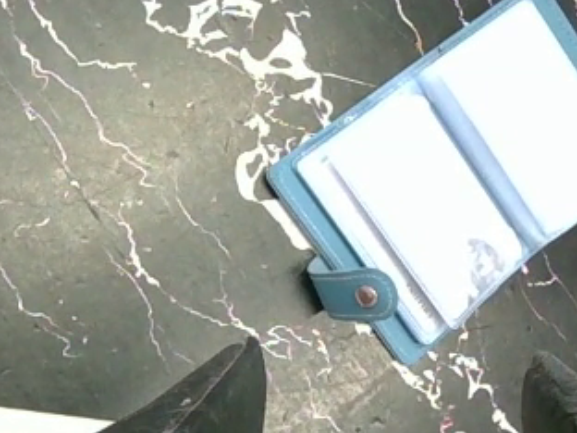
| depth at the spot at (113, 119) | 0.324 metres |
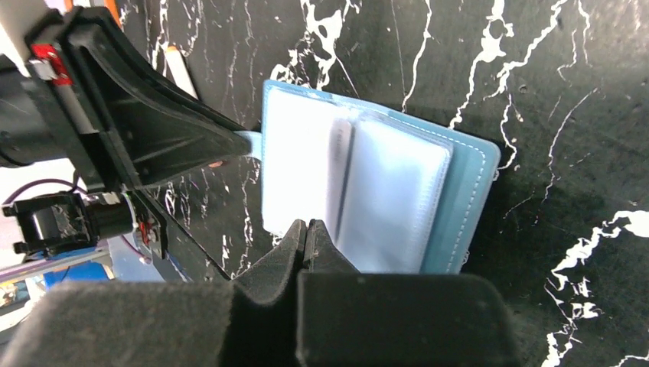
| depth at the spot at (410, 115) | 0.156 metres |
